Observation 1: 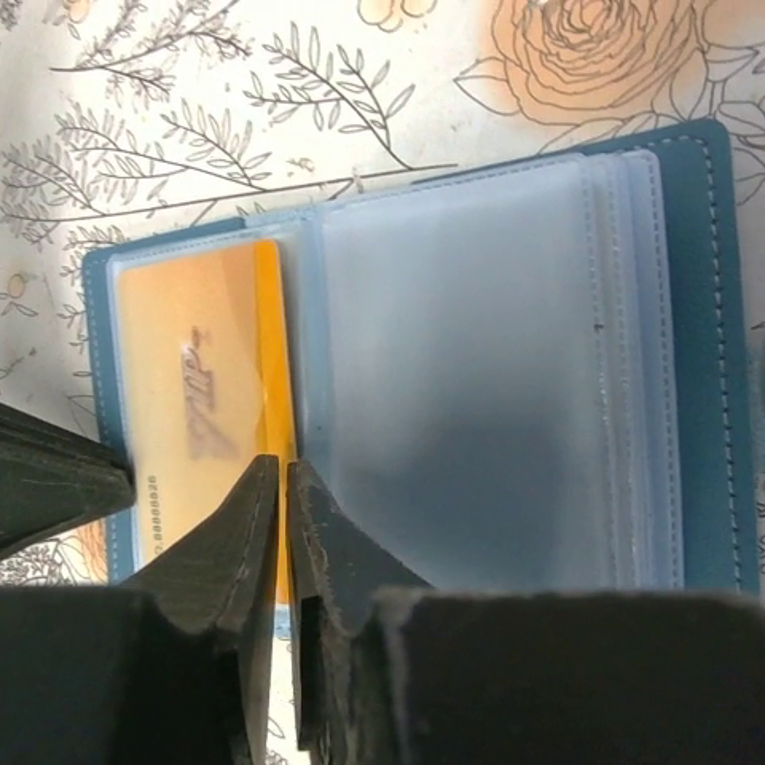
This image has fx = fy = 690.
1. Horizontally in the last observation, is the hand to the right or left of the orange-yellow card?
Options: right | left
right
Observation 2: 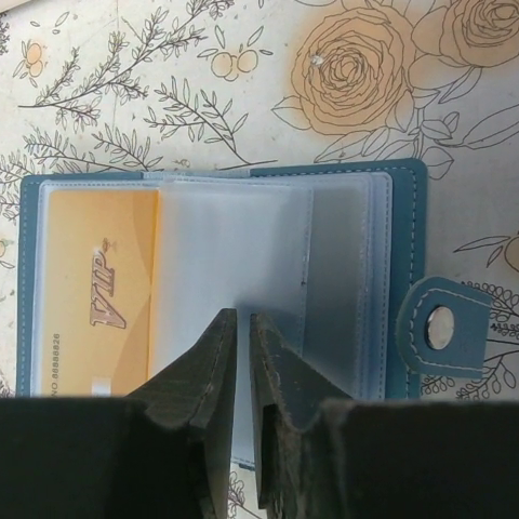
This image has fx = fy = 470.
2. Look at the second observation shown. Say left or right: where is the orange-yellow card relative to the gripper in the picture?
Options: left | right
left
